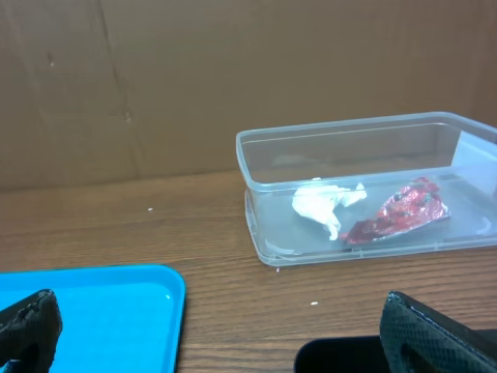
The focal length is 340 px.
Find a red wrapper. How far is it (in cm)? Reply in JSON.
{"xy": [413, 207], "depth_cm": 37.0}
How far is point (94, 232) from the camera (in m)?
0.49
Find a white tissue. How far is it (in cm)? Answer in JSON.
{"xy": [317, 200], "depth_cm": 34.4}
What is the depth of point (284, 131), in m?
0.49
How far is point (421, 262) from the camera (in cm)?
36.3
